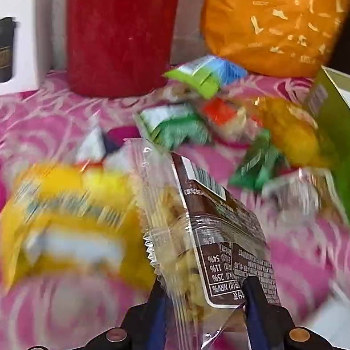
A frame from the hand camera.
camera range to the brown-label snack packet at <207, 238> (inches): 4.0
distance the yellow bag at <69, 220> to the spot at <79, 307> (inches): 2.2
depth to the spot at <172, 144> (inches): 9.3
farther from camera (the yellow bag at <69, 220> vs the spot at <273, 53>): spot at <273, 53>
